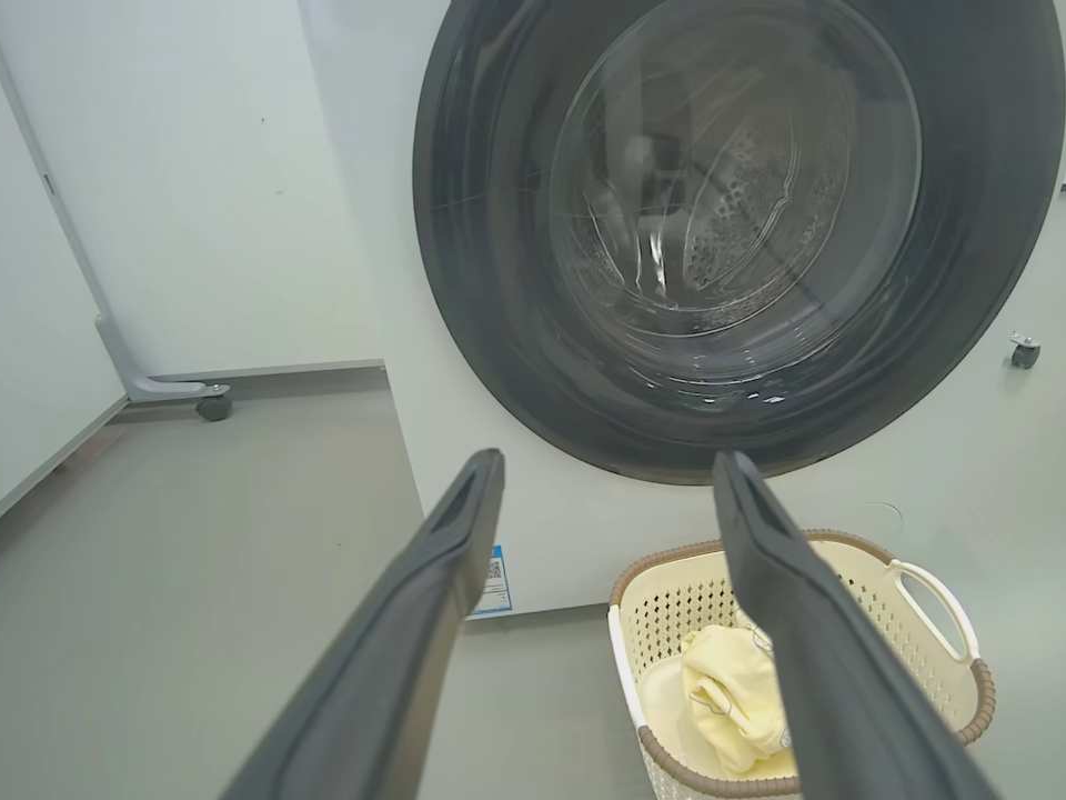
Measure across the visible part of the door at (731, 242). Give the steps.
True span ≈ 46.5 cm
Endpoints: (419, 242), (1035, 242)
Apparent span = 1035 − 419 = 616 px
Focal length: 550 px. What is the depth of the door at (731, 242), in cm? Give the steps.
Depth = focal length × true span / apparent span = 550 × 46.5 / 616 = 41.5 cm
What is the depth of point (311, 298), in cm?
103.8
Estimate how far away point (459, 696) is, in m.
0.559
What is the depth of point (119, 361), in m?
1.002
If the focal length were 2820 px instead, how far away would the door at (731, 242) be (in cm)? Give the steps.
Depth = focal length × true span / apparent span = 2820 × 46.5 / 616 = 212.9 cm
